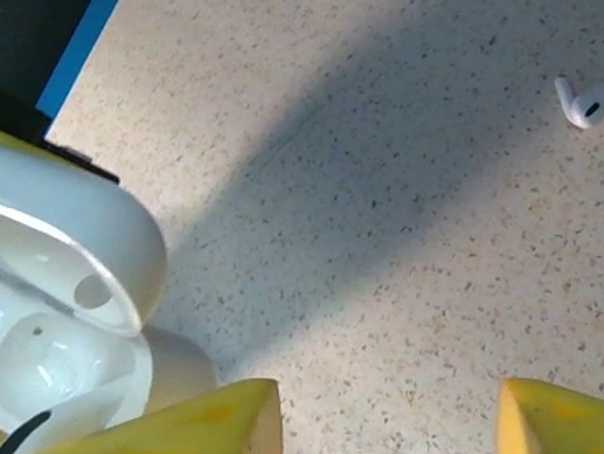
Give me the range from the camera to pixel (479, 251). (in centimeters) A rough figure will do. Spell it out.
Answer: thirty centimetres
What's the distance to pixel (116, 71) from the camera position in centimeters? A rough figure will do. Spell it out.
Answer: fifty-seven centimetres
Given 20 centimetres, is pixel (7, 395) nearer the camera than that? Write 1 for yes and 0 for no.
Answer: 1
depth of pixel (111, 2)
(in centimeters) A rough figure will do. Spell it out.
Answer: sixty-two centimetres
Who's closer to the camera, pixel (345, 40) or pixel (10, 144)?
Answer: pixel (10, 144)
